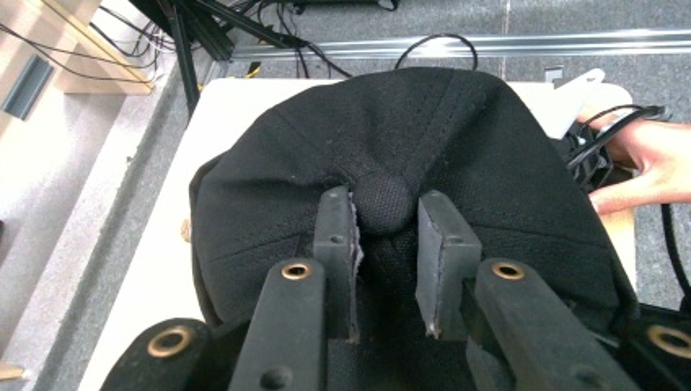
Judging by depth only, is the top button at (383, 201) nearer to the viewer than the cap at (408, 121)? Yes.
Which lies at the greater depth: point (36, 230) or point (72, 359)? Point (36, 230).
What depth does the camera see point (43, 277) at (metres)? 1.32 m.
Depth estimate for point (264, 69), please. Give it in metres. 1.43 m.
